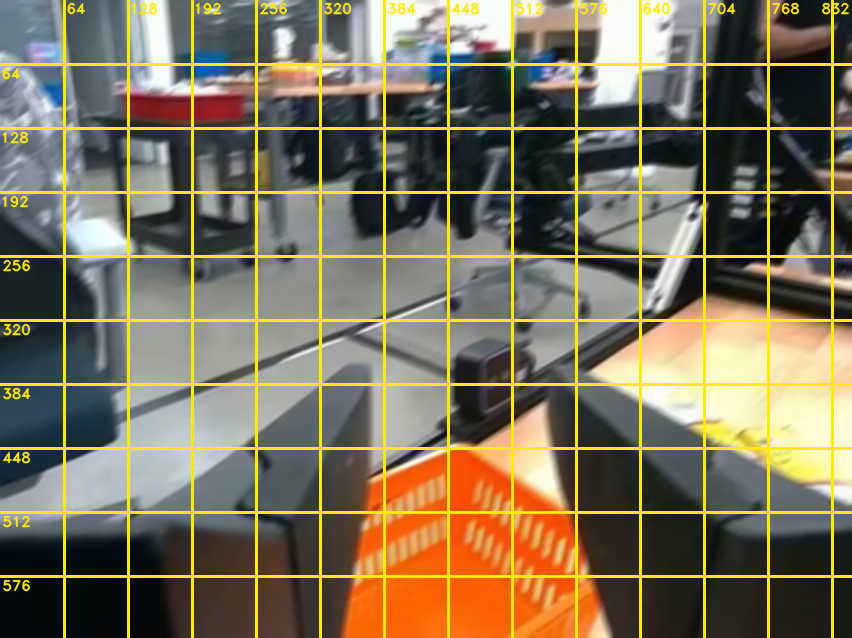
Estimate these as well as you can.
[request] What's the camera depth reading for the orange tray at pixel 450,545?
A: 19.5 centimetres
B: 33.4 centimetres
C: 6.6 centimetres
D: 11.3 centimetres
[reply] B
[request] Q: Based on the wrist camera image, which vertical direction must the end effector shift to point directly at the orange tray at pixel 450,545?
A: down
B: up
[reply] A
